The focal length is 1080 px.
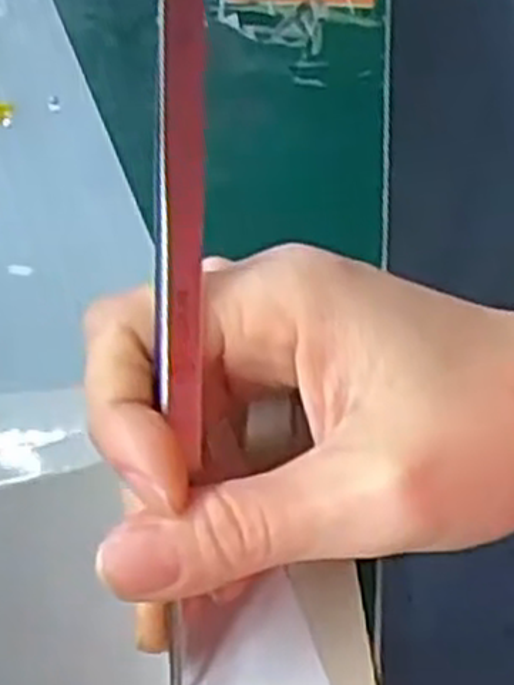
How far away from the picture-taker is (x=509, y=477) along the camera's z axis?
221 millimetres

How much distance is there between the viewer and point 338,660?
0.775 feet

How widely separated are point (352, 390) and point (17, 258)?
0.434 feet

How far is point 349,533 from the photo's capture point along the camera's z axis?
0.676 ft

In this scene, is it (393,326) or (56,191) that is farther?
(56,191)

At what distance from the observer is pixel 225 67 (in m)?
0.360

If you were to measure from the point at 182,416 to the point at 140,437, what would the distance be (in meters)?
0.014

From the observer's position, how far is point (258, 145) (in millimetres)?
340

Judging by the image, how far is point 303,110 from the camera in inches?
13.74

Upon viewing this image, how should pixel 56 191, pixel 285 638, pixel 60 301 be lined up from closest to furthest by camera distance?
1. pixel 285 638
2. pixel 60 301
3. pixel 56 191

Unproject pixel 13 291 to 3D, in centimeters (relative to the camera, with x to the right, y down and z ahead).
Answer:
(-6.9, -1.5, 30.3)

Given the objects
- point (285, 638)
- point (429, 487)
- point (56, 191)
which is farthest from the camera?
point (56, 191)

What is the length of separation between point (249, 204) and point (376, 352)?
0.121m

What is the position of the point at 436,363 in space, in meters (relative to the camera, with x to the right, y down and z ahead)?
(0.035, 0.004, 0.217)

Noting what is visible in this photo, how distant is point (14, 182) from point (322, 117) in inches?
3.94

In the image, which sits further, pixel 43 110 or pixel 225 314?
pixel 43 110

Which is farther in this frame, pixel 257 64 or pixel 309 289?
pixel 257 64

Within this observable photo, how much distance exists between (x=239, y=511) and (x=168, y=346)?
0.035 meters

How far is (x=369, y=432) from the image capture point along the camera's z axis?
0.214 metres

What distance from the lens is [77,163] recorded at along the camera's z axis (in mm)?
335

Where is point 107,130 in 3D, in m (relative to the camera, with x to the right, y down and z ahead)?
(-0.048, -0.068, 0.341)

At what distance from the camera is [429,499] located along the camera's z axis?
206 millimetres

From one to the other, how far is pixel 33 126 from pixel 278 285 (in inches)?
6.34
